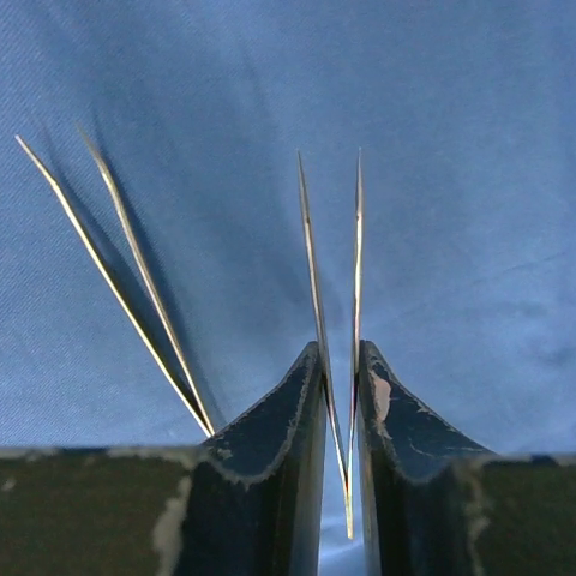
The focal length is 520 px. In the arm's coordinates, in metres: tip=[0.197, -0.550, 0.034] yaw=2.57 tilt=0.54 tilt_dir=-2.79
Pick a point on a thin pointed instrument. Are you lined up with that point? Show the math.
Thin pointed instrument: pixel (187, 399)
Going straight down, the gripper lands at: (325, 331)
Offset right in the picture ≈ -0.043 m
Offset up in the picture ≈ -0.015 m
Picture right, in the arm's axes = (cos(yaw), sin(yaw)) = (cos(2.57), sin(2.57)) = (-0.841, 0.541)
Picture up, in the arm's axes = (-sin(yaw), cos(yaw)) = (-0.541, -0.841)
Move = offset right × picture right + offset up × picture up = -0.043 × (-0.841, 0.541) + (-0.015) × (-0.541, -0.841) = (0.044, -0.011) m
Target = tip + move = (0.197, -0.550) + (0.044, -0.011) = (0.241, -0.561) m
Distance to move = √(0.044² + (-0.011)²) = 0.045 m
Lined up (within 0.02 m)? 0.045 ≥ 0.02, so no
